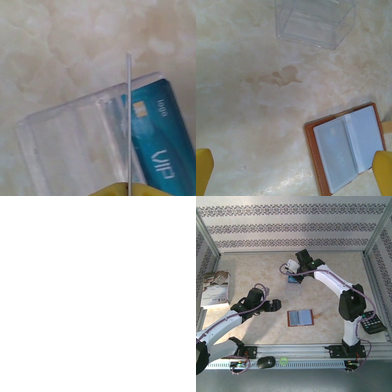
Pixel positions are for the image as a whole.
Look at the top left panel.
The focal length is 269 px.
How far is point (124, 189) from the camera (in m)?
0.08
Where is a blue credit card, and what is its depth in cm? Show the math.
Location: (165, 145)
Endpoints: (136, 153), (188, 134)
Size in the image = √((188 - 136)² + (153 - 134)²) = 55 px
Actual size ≈ 4.1 cm
Depth = focal length × actual size / size in the image = 269 × 4.1 / 55 = 20.1 cm
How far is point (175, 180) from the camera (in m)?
0.19
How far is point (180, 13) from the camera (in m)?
0.27
